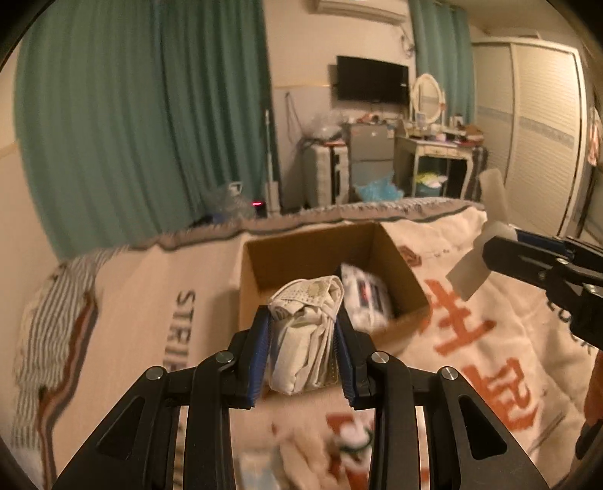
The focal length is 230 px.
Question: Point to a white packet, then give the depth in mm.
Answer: [365, 299], 298 mm

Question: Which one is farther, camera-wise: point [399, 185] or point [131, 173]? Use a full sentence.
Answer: Of point [399, 185] and point [131, 173], the one farther from the camera is point [399, 185].

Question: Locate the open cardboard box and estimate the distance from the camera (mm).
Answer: [325, 245], 374 mm

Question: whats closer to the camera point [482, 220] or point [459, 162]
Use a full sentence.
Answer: Measured from the camera, the closer of point [482, 220] and point [459, 162] is point [482, 220].

